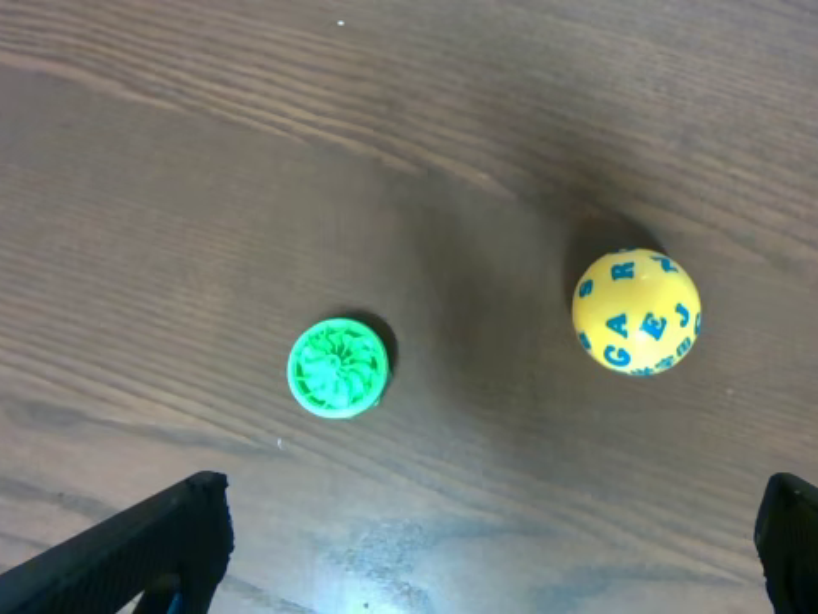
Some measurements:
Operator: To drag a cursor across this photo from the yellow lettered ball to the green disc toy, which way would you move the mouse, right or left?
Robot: left
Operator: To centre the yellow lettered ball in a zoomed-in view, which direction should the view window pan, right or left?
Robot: right
